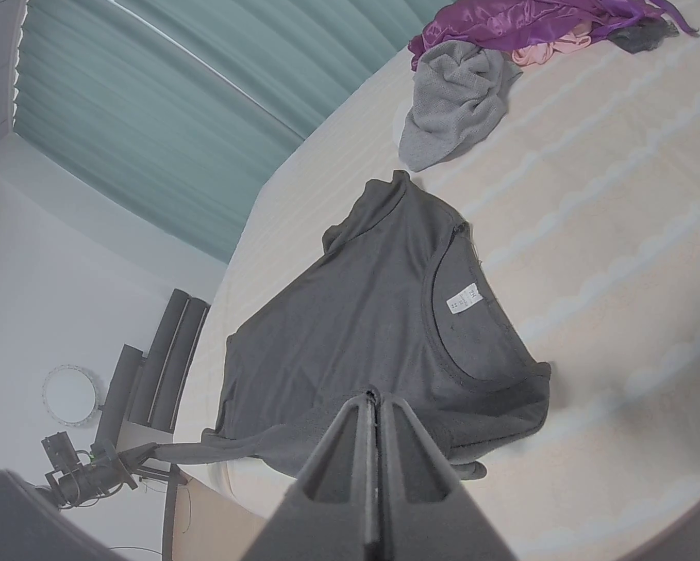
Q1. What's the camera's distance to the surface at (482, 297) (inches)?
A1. The surface at (482, 297) lies at roughly 8.7 inches from the camera.

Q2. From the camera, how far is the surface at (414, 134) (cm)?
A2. The surface at (414, 134) lies at roughly 37.2 centimetres from the camera.

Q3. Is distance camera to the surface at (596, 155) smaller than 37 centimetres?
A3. Yep.

